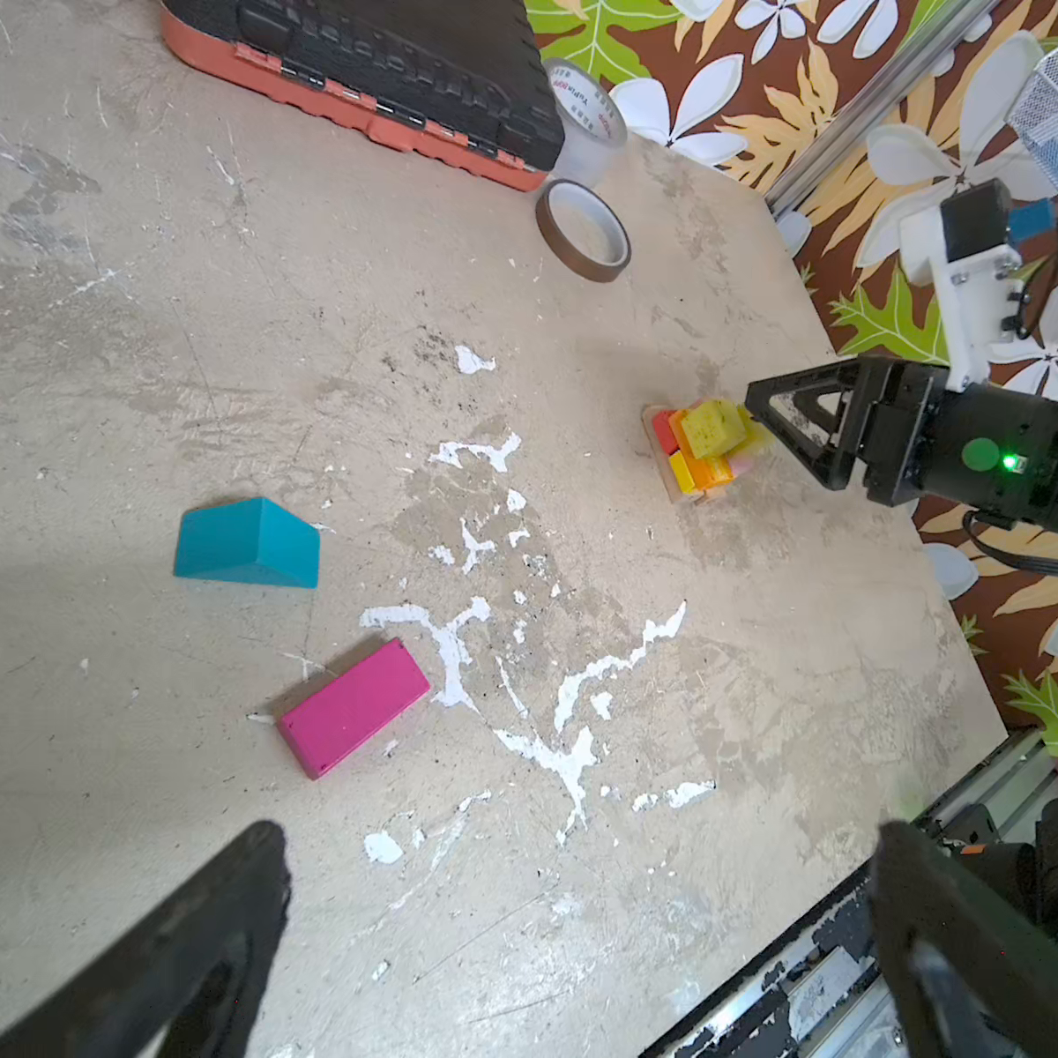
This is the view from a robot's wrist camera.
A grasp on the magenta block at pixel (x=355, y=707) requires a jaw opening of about 1.1 inches.
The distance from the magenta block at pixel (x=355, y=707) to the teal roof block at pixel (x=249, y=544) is 3.2 inches.
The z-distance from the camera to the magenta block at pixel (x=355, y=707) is 10.4 inches.
